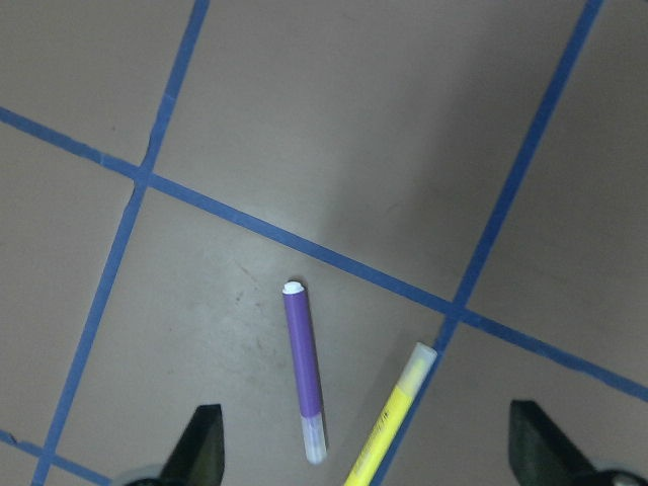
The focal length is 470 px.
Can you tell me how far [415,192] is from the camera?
0.33 m

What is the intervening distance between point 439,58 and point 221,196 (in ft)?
0.58

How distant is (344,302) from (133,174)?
0.585 feet

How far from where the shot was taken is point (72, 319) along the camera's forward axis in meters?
0.36

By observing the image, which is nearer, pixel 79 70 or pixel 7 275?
pixel 79 70

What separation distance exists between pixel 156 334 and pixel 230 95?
184 millimetres

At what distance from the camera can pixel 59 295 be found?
0.35 meters

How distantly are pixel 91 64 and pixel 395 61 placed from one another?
0.693 feet

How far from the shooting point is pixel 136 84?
1.078 feet

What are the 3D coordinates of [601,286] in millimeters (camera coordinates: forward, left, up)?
(329, -193, -29)

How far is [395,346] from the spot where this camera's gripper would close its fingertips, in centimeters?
18.8

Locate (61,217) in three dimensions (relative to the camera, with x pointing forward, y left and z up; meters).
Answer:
(0.345, 0.195, 0.020)

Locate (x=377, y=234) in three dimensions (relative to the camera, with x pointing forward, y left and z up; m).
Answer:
(0.333, -0.036, 0.007)

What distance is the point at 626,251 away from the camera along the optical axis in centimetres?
32.5

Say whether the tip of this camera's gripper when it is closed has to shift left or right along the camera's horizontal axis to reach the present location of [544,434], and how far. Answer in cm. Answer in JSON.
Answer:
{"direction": "right", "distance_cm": 4.4}

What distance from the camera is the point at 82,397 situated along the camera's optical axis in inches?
14.36

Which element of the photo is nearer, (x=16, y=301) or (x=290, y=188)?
(x=290, y=188)

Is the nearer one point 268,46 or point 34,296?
point 268,46

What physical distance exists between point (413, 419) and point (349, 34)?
0.915ft

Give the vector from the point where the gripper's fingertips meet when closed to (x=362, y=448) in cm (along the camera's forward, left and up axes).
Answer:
(19.1, -1.5, -9.5)

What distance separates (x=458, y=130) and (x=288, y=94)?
0.390ft

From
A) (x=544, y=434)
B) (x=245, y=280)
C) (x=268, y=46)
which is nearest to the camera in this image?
(x=544, y=434)

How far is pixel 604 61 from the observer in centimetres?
30.8

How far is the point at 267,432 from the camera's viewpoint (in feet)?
1.18

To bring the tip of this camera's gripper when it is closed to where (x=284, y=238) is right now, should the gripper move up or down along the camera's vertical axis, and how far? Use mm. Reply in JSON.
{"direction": "up", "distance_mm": 62}

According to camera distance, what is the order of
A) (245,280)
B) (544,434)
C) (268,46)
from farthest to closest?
(245,280) → (268,46) → (544,434)

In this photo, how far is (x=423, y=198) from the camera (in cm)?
32.8
